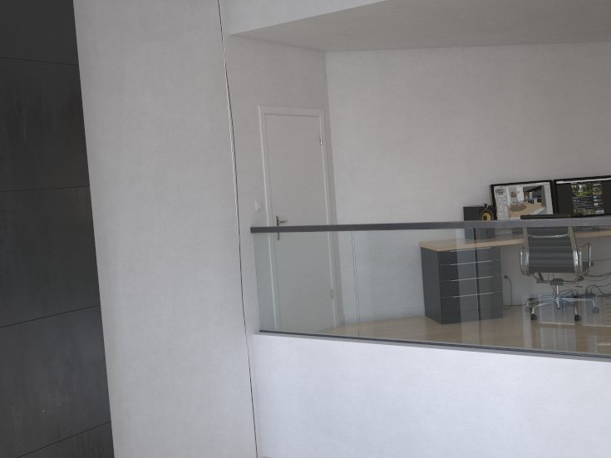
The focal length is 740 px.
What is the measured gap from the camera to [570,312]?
4747mm

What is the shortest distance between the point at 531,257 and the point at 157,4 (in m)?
3.24

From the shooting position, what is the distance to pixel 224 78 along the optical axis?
6.04 metres

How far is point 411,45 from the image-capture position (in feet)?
23.4

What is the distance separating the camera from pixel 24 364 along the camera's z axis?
4.21 m

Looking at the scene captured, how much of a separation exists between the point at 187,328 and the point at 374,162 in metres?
2.72

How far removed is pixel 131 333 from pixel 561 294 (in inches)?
116

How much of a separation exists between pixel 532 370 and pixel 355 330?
4.77 feet

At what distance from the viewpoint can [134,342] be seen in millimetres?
5244

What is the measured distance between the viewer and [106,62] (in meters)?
5.09

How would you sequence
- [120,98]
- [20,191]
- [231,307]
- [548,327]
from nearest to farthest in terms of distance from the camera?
[20,191]
[548,327]
[120,98]
[231,307]

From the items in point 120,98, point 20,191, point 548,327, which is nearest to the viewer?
point 20,191

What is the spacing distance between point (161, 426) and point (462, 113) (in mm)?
4241

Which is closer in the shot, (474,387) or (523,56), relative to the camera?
(474,387)

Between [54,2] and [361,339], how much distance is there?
3.20m

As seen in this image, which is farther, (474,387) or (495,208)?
(495,208)

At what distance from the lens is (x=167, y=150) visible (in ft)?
18.1

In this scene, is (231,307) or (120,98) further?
(231,307)

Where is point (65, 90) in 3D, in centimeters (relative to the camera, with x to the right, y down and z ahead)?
(-143, -83, 445)

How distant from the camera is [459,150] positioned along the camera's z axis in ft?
24.5

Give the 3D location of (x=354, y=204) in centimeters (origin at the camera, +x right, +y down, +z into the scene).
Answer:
(49, -24, 734)

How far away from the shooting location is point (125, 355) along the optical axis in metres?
5.18

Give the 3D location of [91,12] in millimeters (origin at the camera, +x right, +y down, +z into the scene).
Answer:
(-1436, -1450, 4994)
